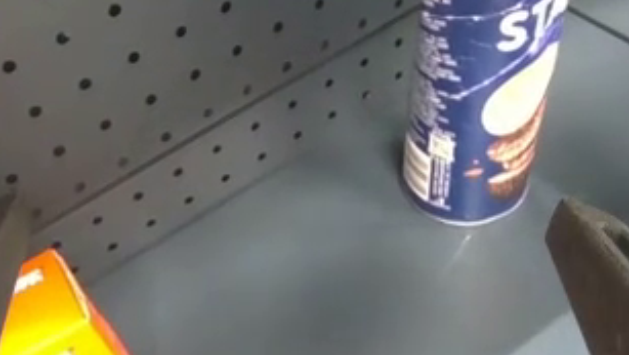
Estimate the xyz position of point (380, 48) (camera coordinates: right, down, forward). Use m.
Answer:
(0.036, -0.071, 0.397)

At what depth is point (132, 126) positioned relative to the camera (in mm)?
320

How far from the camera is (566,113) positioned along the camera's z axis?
1.295ft

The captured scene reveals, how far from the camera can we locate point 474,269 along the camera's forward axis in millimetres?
339

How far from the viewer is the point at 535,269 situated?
1.107ft

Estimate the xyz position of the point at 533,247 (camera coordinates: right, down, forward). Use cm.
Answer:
(10.8, 3.5, 34.5)

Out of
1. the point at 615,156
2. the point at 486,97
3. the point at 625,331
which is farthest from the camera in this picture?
the point at 615,156

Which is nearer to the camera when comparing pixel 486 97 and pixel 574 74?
pixel 486 97

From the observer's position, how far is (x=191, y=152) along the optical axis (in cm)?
35.1

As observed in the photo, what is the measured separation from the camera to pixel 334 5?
0.361 metres

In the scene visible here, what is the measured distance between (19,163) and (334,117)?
0.183 meters

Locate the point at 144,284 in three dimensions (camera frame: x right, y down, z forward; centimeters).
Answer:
(-8.9, 5.6, 34.5)

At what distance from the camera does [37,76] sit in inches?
10.85

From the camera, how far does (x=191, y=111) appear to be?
0.338 metres

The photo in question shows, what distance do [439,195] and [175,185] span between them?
13.6cm

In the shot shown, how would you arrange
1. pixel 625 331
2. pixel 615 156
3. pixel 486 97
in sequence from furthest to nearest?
pixel 615 156, pixel 486 97, pixel 625 331

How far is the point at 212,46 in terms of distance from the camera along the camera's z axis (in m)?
0.325

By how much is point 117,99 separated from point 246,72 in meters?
0.070

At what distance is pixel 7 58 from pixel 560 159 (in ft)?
0.911

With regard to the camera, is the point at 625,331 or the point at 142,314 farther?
the point at 142,314

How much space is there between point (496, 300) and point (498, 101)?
4.31 inches

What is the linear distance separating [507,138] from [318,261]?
0.116m
